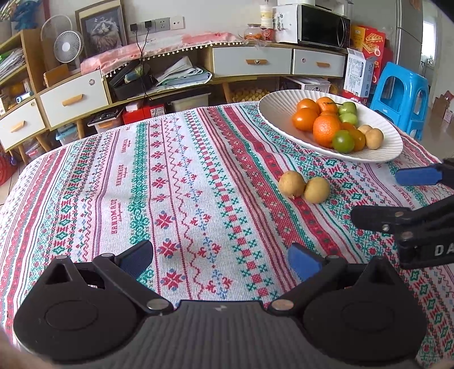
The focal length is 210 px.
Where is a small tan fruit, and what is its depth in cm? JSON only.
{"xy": [292, 183], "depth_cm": 18.3}
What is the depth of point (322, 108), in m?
0.27
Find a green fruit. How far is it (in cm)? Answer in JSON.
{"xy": [342, 141], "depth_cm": 20.3}
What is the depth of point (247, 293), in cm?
13.0
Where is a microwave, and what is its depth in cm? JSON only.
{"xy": [298, 23], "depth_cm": 83.0}
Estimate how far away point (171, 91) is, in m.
0.96
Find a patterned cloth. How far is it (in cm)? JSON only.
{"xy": [189, 181], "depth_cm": 21.5}
